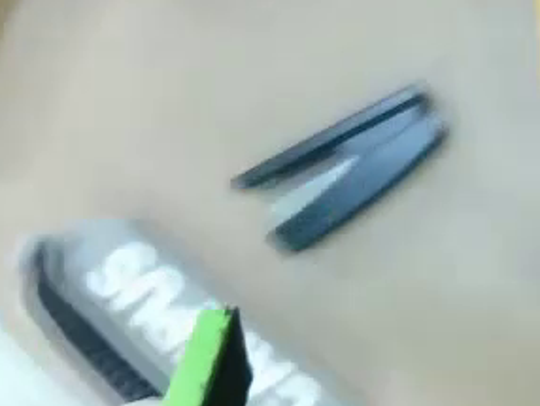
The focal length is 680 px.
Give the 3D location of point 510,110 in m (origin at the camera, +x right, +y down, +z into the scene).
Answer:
(0.130, -0.050, 0.354)

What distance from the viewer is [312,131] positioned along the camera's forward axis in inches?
15.72

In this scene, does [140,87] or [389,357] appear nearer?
[389,357]

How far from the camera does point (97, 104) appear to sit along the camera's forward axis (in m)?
0.462

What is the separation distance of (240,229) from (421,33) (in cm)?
15.8

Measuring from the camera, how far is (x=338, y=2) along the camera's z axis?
394 mm

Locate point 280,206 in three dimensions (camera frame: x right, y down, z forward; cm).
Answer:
(0.5, 0.2, 38.2)

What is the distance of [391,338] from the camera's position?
0.379 meters

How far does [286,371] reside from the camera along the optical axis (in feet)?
1.271

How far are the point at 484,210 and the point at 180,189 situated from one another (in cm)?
18.9

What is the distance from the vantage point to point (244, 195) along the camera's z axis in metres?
0.416

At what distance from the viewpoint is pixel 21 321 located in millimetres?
493

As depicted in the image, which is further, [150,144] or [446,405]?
[150,144]

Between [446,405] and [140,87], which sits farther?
[140,87]

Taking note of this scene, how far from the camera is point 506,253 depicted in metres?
0.354

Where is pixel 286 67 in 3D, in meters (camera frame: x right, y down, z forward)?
(0.009, -0.081, 0.406)

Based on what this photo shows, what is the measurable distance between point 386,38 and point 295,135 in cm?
7.7

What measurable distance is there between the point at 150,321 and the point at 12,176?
179mm

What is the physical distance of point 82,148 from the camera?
1.530ft

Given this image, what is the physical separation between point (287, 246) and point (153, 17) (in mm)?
184

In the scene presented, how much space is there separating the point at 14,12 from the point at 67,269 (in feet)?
0.727
